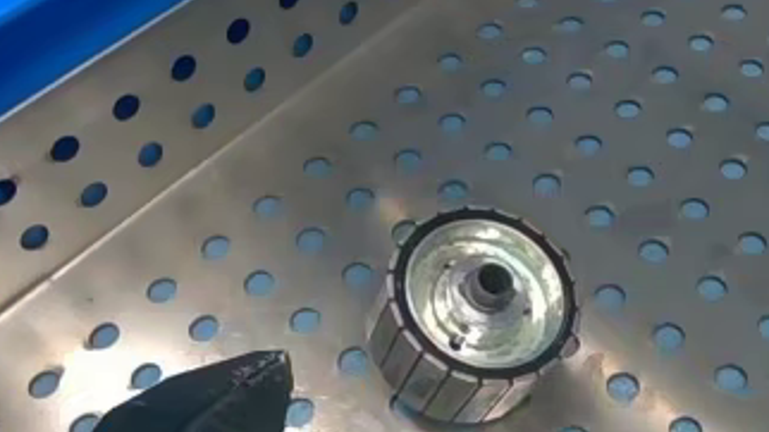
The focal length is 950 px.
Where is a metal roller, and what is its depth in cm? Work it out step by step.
Position in the image: (474, 321)
Edge pixels: (443, 420), (514, 217)
Span in the image = √((514 - 443)² + (420 - 217)²) = 215 px
Actual span ≈ 4.5 cm
Depth = focal length × actual span / span in the image = 950 × 4.5 / 215 = 19.9 cm
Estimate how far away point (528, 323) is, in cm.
19.2
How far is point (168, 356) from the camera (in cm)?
21.4
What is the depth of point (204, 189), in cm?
24.0
